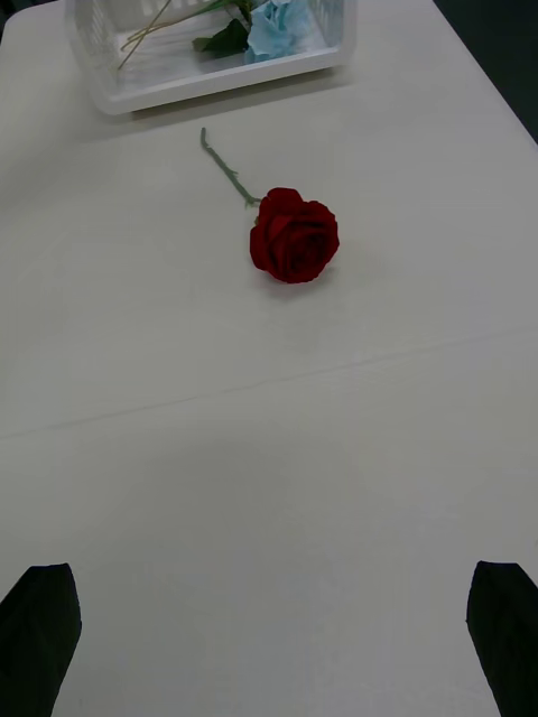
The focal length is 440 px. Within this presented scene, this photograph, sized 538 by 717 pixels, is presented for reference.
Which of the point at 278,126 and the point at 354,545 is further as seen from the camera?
the point at 278,126

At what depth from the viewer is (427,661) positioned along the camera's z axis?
0.977 ft

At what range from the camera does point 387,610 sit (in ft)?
1.031

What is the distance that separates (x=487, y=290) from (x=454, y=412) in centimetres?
13.6

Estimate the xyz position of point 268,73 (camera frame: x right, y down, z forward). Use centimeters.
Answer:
(0.7, -38.8, 59.0)

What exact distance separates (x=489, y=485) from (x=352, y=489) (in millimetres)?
107

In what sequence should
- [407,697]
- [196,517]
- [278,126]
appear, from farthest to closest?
[278,126] > [196,517] > [407,697]

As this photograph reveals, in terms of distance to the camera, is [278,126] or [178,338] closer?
[178,338]

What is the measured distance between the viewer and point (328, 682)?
29.9 centimetres

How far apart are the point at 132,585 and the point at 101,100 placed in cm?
58.9

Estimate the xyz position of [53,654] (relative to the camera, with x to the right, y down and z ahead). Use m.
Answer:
(-0.044, 0.062, 0.091)

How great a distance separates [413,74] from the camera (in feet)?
1.968

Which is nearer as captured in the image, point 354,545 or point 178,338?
point 354,545

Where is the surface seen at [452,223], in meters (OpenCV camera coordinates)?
(0.203, -0.147, 0.471)

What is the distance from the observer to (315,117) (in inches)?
22.88

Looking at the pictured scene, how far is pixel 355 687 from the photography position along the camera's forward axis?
0.971ft

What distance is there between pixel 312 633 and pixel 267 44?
2.206 ft

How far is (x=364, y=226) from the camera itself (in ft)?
1.583

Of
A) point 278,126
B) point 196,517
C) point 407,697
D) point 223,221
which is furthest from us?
point 278,126

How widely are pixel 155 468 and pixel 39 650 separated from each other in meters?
0.303

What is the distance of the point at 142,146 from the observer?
1.955ft

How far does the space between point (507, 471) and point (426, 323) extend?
148 mm

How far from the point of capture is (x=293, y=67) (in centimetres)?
58.8
